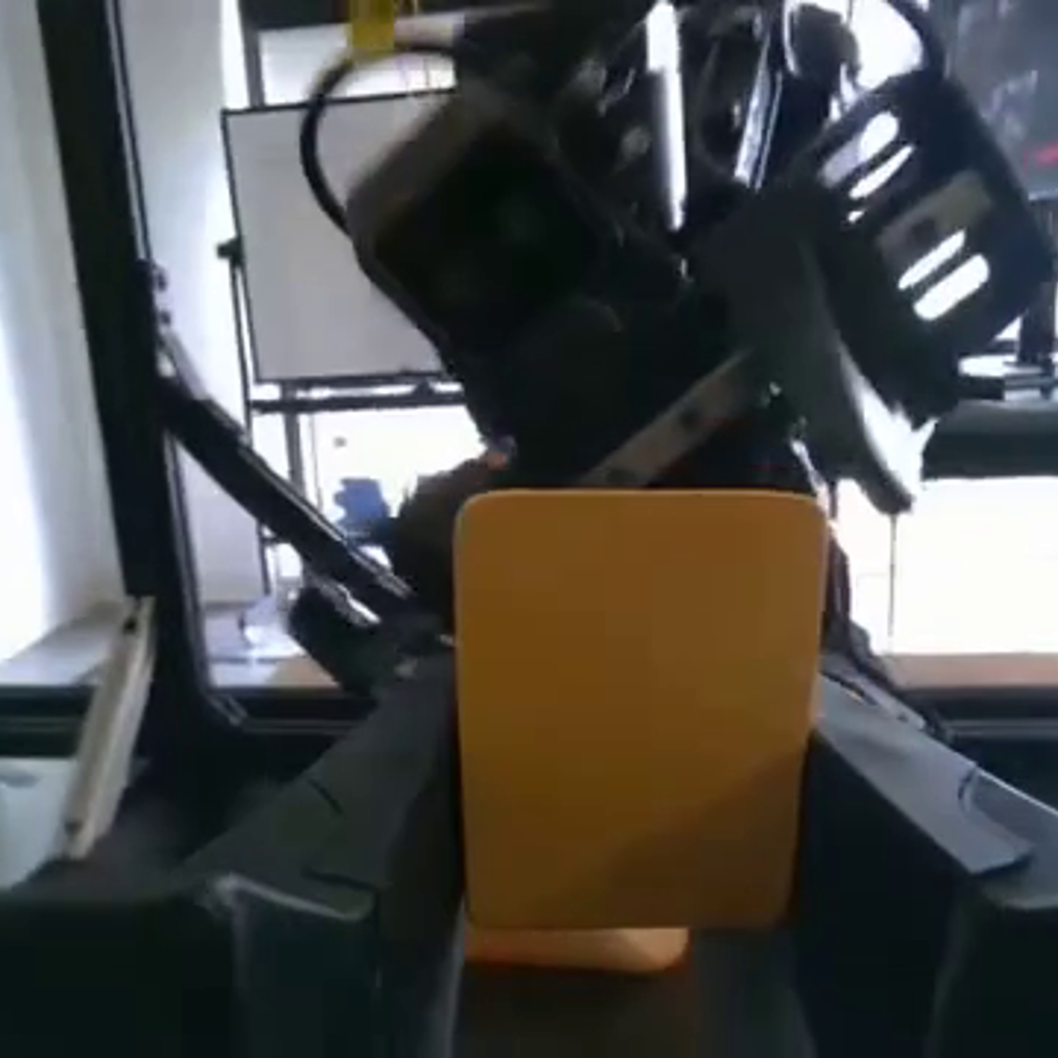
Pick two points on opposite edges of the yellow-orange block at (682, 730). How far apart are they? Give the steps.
Actual size ~ 3.1 cm
Endpoints: (460, 724), (809, 734)
Size in pixels = sqrt((809 - 460)**2 + (734 - 724)**2) = 349 px
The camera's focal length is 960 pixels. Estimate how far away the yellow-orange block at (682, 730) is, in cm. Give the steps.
Depth = focal length * actual size / size in pixels = 960 * 3.1 / 349 = 8.5 cm
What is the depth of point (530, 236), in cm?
21.1
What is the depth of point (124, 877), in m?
0.470
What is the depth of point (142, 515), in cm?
55.5
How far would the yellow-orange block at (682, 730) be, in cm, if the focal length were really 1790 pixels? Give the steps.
Depth = focal length * actual size / size in pixels = 1790 * 3.1 / 349 = 15.9 cm
